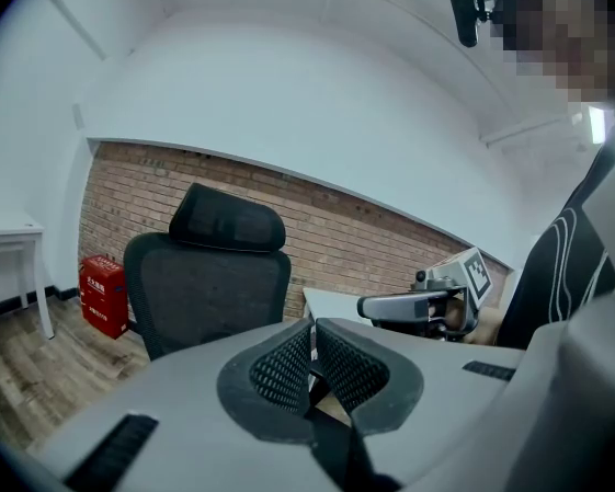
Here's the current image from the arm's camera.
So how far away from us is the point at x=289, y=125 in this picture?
84.9 cm
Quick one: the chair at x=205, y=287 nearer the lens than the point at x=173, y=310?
no
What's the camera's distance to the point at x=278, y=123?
83.6 cm
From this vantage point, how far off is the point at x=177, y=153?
84.5 cm
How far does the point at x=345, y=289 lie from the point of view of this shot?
115.4 cm
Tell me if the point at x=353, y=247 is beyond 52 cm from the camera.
yes
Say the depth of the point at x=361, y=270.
116.3 cm
